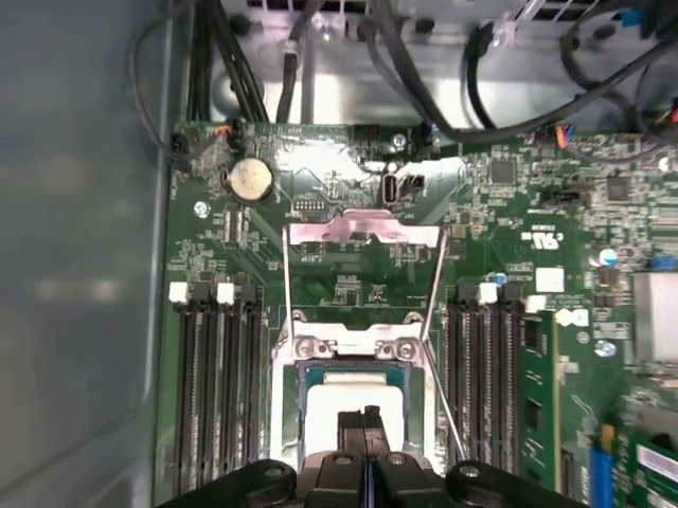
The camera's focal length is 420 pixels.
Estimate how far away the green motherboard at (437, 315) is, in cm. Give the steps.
Physical span ≈ 22.5 cm
Endpoints: (164, 312), (635, 318)
Span in the image = sqrt((635 - 164)^2 + (318 - 312)^2) = 471 px
Depth = focal length * physical span / span in the image = 420 * 22.5 / 471 = 20.1 cm
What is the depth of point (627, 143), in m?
0.21
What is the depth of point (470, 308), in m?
0.19
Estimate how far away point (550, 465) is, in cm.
16.6
